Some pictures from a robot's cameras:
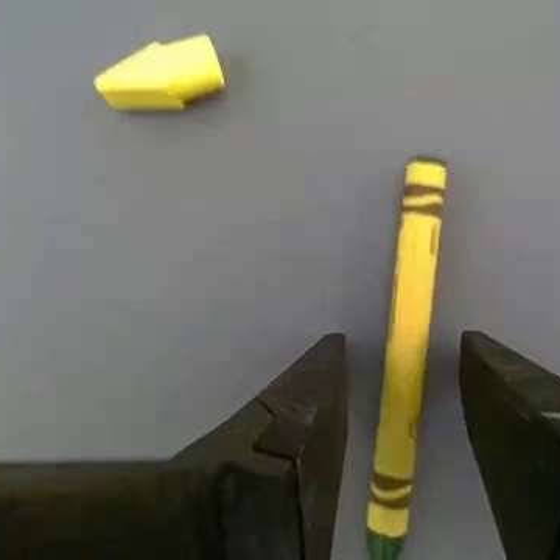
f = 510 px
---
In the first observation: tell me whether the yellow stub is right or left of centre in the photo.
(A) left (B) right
(A) left
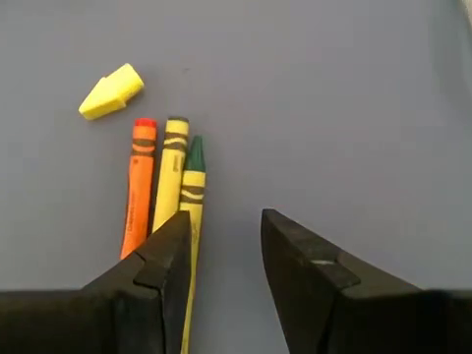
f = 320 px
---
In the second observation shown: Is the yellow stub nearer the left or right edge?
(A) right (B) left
(B) left
